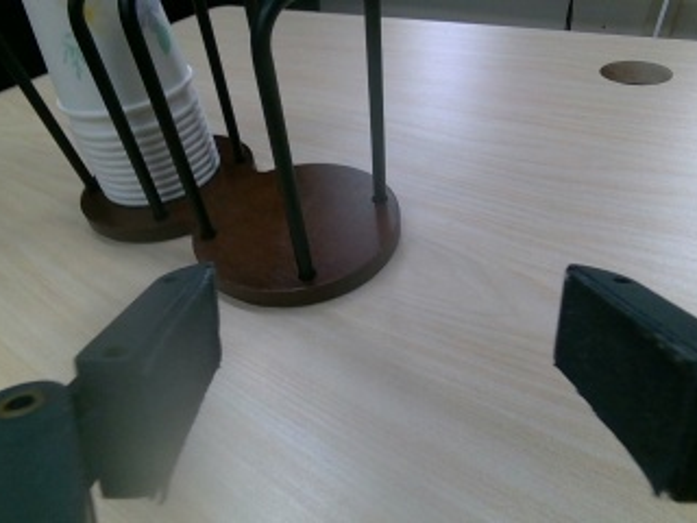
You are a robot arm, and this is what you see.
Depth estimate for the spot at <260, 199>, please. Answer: 26.3 centimeters
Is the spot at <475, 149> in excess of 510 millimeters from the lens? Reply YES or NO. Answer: NO
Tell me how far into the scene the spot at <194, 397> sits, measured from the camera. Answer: 8.7 centimeters
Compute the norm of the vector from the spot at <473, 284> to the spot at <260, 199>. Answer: 12.5 centimeters
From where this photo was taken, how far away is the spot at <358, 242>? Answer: 22.5 centimeters
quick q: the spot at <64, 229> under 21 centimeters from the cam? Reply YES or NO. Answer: NO
